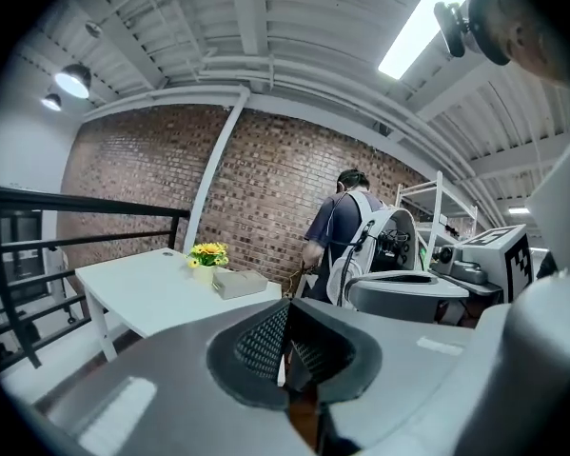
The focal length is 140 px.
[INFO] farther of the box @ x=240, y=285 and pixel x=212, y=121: pixel x=212, y=121
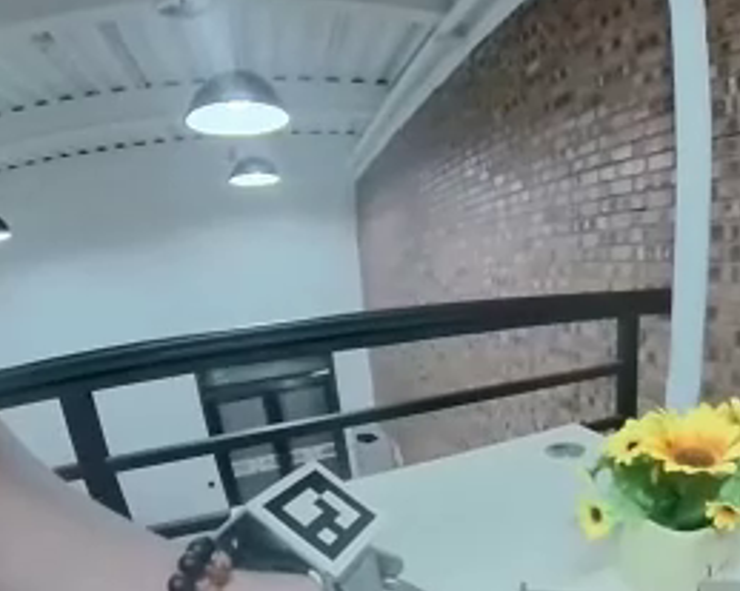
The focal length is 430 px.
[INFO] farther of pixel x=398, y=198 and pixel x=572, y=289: pixel x=398, y=198
